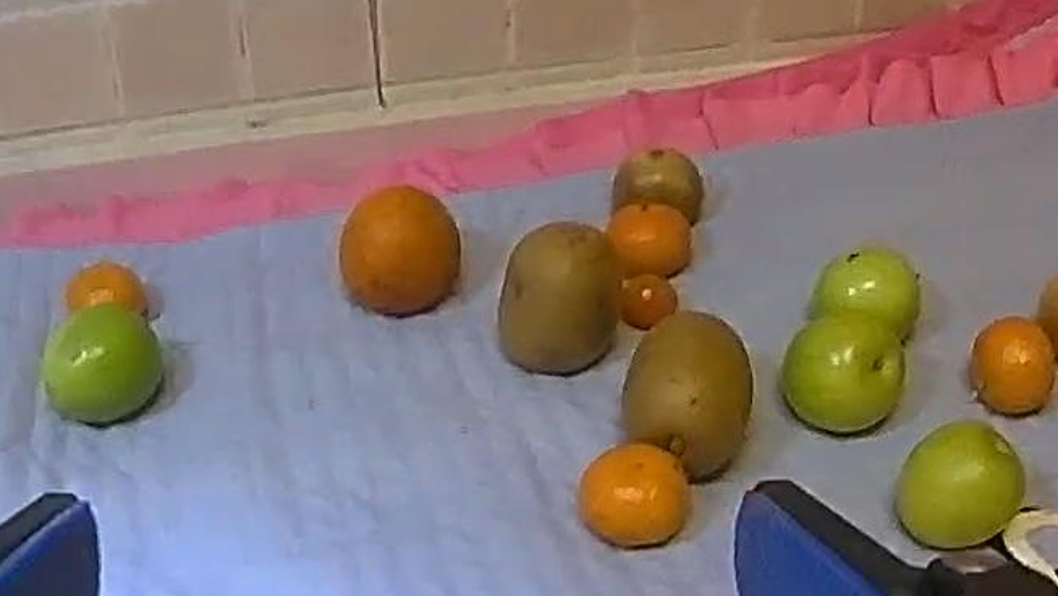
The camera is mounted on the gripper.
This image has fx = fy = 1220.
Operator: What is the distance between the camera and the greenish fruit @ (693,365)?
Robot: 44.9 centimeters
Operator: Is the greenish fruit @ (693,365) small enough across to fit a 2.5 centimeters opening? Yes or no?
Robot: No
